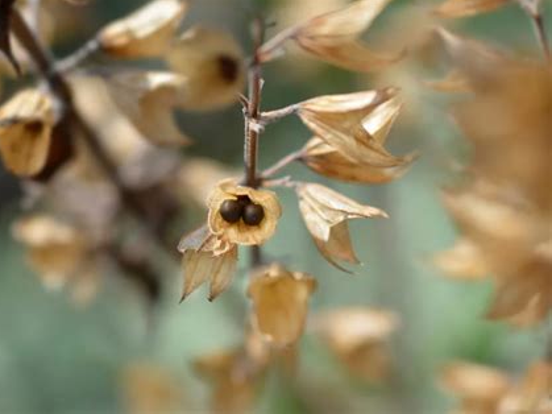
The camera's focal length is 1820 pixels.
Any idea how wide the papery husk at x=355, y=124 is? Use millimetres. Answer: 6 mm
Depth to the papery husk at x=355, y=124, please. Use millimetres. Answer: 165 mm
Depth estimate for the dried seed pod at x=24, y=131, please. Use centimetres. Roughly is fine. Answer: 19 cm
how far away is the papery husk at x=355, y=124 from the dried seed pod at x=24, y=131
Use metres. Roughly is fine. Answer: 0.04 m
